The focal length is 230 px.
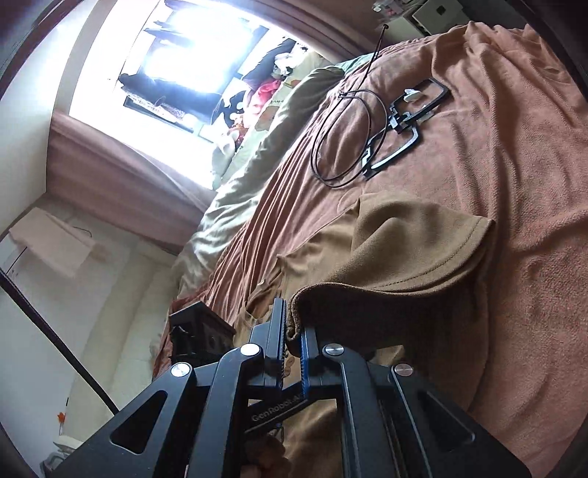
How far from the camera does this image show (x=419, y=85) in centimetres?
29.5

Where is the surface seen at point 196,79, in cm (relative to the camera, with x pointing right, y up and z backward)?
(-85.6, 149.7, -151.6)

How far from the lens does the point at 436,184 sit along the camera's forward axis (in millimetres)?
228

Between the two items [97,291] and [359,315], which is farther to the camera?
[97,291]

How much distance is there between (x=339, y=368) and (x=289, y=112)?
0.877 metres

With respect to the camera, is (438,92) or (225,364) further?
(438,92)

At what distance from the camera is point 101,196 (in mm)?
1414

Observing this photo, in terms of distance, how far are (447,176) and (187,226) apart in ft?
5.742

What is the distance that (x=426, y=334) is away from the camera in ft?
0.516

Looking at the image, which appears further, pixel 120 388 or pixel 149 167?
pixel 149 167

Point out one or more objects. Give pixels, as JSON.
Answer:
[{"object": "bright window", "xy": [191, 48]}, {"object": "pillows", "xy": [257, 154]}, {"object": "coiled cable", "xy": [342, 140]}]

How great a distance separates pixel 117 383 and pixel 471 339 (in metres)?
1.523

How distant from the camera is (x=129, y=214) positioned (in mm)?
1554

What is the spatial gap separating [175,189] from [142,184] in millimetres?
305

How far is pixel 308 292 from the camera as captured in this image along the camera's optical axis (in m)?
0.113

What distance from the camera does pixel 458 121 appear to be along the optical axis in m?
0.213

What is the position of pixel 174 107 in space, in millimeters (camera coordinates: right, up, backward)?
(-899, 1068, -1355)

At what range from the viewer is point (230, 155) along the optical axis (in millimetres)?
1409
